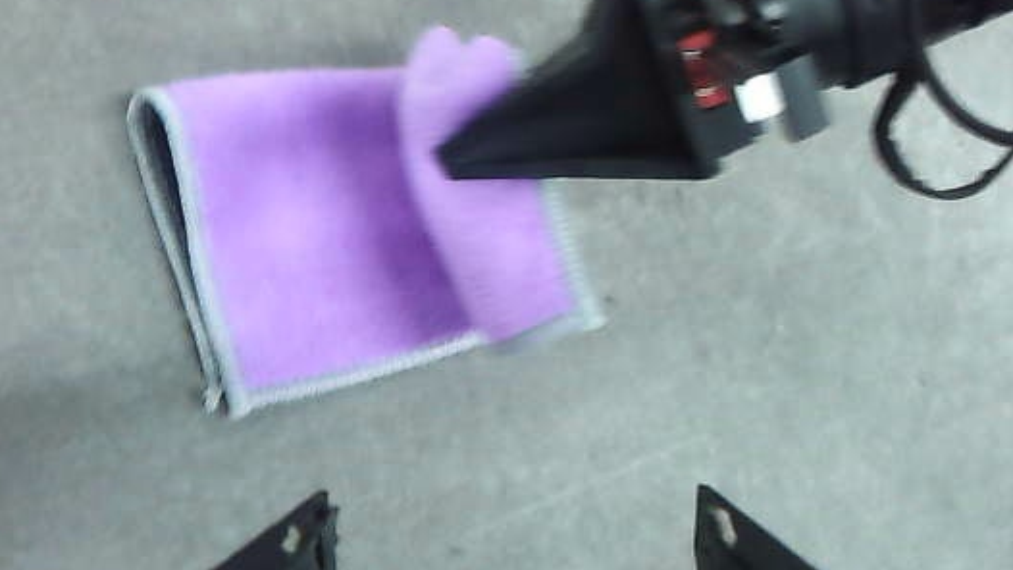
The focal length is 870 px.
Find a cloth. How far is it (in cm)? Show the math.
Pixel: (309, 243)
Edges: (325, 70), (400, 369)
Apparent size = √((400 - 325)² + (369 - 70)²) = 308 px
Physical size ≈ 11.5 cm
Depth = focal length × physical size / apparent size = 870 × 11.5 / 308 = 32.5 cm
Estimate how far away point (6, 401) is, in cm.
25.7
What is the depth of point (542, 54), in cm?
41.0
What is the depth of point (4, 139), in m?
0.281
